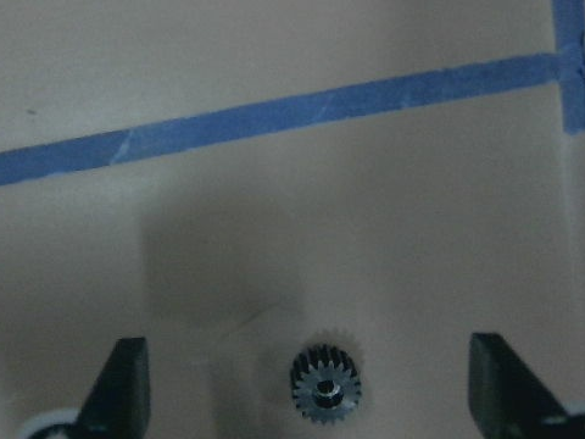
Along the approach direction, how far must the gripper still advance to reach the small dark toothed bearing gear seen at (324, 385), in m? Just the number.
0.018

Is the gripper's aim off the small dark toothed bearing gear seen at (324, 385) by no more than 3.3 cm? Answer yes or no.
Yes.

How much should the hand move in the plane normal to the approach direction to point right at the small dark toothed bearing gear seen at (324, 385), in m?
right 0.008, down 0.020

